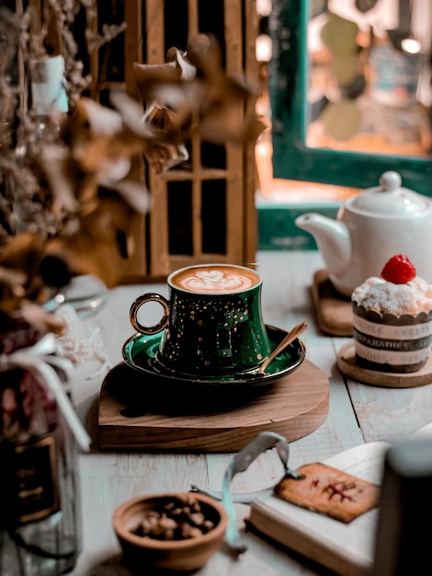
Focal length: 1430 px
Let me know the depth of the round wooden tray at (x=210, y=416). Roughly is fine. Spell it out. One hundred sixteen centimetres.
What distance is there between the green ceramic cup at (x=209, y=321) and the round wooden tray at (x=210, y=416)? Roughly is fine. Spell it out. Eight centimetres.
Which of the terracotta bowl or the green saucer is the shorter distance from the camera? The terracotta bowl.
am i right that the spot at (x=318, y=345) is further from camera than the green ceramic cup Yep.
